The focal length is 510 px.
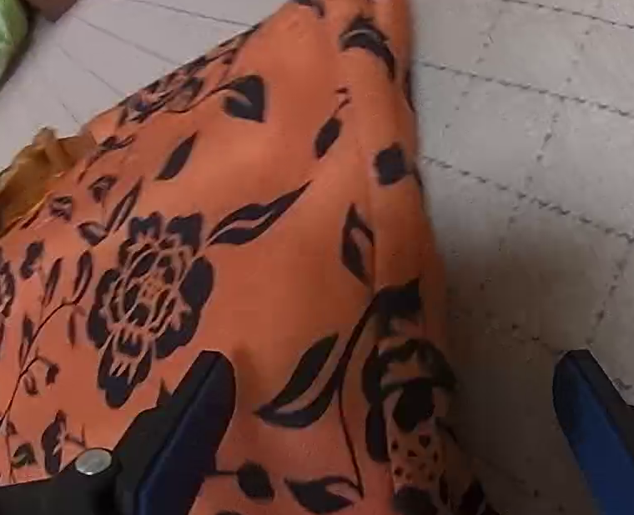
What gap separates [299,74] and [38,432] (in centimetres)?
20.1

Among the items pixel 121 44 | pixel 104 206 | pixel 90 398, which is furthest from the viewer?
pixel 121 44

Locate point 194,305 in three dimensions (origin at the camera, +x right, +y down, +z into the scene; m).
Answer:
(-0.042, 0.017, 0.174)

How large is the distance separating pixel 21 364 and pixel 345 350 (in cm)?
19.8

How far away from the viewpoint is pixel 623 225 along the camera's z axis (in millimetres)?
123

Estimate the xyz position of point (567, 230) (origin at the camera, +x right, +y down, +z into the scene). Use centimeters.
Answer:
(7.0, -0.7, 13.2)

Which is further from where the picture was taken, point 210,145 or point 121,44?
point 121,44

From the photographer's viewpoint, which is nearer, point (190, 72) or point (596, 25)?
point (596, 25)

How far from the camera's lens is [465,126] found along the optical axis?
0.163 meters

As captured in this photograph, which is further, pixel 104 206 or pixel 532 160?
pixel 104 206

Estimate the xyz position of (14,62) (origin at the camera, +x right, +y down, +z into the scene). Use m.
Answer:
(-0.418, -0.246, 0.575)

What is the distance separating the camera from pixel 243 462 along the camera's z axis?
142mm

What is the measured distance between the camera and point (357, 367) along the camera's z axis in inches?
5.27

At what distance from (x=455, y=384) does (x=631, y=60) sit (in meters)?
0.116

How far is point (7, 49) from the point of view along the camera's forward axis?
531 millimetres

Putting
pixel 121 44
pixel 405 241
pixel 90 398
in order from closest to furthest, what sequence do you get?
pixel 405 241 → pixel 90 398 → pixel 121 44

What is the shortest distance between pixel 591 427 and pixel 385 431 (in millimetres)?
52

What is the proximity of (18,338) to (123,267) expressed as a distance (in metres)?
0.102

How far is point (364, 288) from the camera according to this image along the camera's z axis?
0.459ft

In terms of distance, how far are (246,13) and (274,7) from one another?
0.075 feet

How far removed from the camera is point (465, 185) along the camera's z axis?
6.16 inches

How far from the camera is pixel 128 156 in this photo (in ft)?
0.793

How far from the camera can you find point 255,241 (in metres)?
0.167
